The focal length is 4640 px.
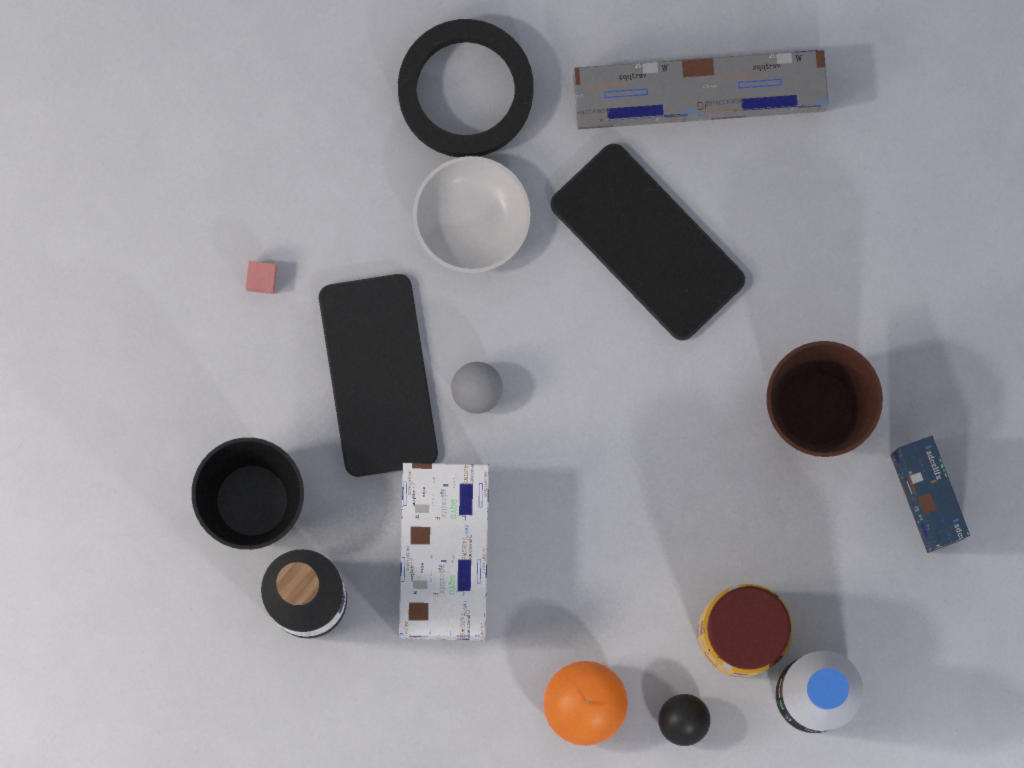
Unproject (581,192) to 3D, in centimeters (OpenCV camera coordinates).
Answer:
(5.4, -14.7, 357.5)

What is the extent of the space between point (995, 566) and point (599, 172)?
42.9 centimetres

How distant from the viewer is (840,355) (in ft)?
11.508

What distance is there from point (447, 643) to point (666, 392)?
0.839 feet

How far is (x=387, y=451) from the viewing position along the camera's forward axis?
3.554 meters

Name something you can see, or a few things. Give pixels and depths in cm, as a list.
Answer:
- ball [477, 387]: 352.7 cm
- box [929, 494]: 349.5 cm

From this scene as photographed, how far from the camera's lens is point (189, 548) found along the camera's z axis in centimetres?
355.3

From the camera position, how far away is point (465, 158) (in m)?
3.560

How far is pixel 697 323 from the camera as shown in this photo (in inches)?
140.38

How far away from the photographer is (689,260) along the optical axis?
357.0 centimetres

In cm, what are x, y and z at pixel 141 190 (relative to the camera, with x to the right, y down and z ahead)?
(-28.6, -14.9, 357.9)

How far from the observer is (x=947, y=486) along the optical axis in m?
3.496

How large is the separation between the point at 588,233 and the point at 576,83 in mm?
116

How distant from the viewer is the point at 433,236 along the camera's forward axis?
11.708 ft

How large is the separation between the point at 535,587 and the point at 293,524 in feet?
0.670
